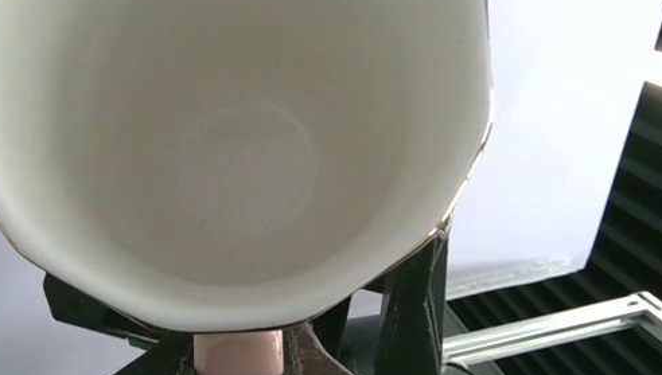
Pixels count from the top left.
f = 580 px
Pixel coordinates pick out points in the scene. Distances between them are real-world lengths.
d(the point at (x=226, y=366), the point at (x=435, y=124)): 5 cm
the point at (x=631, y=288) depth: 244 cm
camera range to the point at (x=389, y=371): 18 cm
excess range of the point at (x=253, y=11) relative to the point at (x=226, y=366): 2 cm
